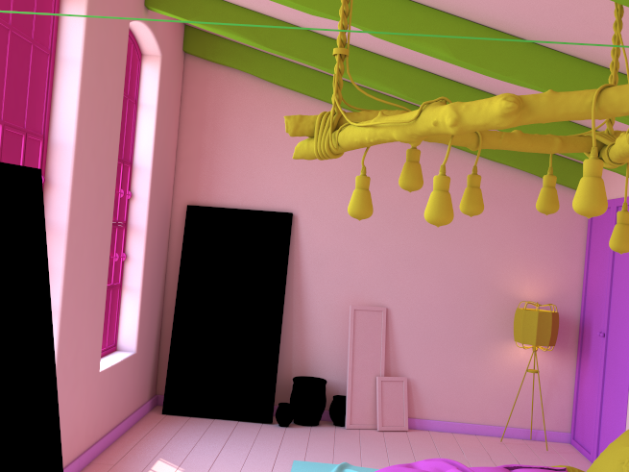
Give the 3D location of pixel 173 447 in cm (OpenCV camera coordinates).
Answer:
(-125, 187, 755)

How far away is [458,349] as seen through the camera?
9150 millimetres

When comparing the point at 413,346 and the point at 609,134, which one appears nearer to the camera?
the point at 609,134

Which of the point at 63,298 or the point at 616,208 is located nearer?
the point at 63,298

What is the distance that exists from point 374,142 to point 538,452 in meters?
6.26

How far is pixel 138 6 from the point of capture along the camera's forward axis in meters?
7.24

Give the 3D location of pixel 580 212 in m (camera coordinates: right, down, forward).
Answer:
(0.79, -0.07, 2.54)

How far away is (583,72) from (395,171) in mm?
3841

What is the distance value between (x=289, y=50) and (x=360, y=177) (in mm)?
4264

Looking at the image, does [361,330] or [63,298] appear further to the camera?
[361,330]

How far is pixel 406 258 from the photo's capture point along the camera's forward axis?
9.18m

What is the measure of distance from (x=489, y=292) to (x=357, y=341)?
1512mm

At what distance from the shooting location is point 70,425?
6339 millimetres

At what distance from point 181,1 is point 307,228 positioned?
2.89m

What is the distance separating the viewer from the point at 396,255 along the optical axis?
918 centimetres

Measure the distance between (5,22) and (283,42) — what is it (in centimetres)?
281

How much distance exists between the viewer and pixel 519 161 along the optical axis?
9008mm

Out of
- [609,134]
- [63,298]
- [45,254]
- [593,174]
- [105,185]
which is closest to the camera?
[593,174]

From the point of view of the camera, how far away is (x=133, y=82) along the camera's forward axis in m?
8.09

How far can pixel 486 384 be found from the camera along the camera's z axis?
9135mm

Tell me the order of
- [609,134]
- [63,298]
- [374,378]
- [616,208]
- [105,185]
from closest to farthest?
[609,134] → [63,298] → [105,185] → [616,208] → [374,378]

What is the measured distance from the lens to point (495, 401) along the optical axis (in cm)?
914

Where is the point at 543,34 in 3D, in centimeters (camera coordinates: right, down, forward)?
(141, -124, 525)
